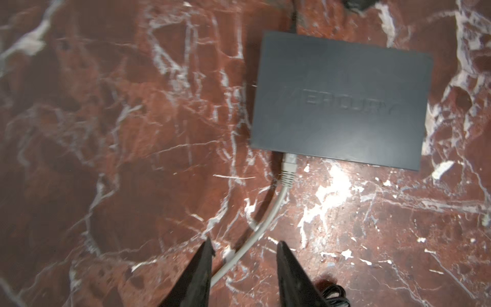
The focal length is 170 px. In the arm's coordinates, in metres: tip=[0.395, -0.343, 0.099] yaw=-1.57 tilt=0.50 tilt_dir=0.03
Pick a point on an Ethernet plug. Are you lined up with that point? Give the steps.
Ethernet plug: at (288, 170)
Spot straight below the gripper: (244, 208)
Error right in the image ~ 0.043 m
Error up in the image ~ 0.038 m
Image right, in the arm's axes = (cos(yaw), sin(yaw)) = (cos(-1.57), sin(-1.57)) = (0.001, -1.000)
Image up, in the arm's axes = (-sin(yaw), cos(yaw)) = (1.000, 0.001)
Move = error right * image right + error up * image up = 0.043 * (0.001, -1.000) + 0.038 * (1.000, 0.001) = (0.038, -0.043) m
Goal = tip + move = (0.395, -0.343) + (0.038, -0.043) = (0.433, -0.386) m
Length of the move = sqrt(0.038**2 + (-0.043)**2) = 0.057 m
Lined up (within 0.02 m)? 0.057 >= 0.02, so no
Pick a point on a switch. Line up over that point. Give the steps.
Switch: at (340, 100)
Spot straight below the gripper: (244, 208)
Error right in the image ~ 0.089 m
Error up in the image ~ 0.097 m
Image right, in the arm's axes = (cos(yaw), sin(yaw)) = (cos(-1.57), sin(-1.57)) = (0.001, -1.000)
Image up, in the arm's axes = (-sin(yaw), cos(yaw)) = (1.000, 0.001)
Move = error right * image right + error up * image up = 0.089 * (0.001, -1.000) + 0.097 * (1.000, 0.001) = (0.097, -0.089) m
Goal = tip + move = (0.395, -0.343) + (0.097, -0.089) = (0.492, -0.432) m
Length of the move = sqrt(0.097**2 + (-0.089)**2) = 0.132 m
Lined up to begin with (within 0.02 m)? 0.132 >= 0.02, so no
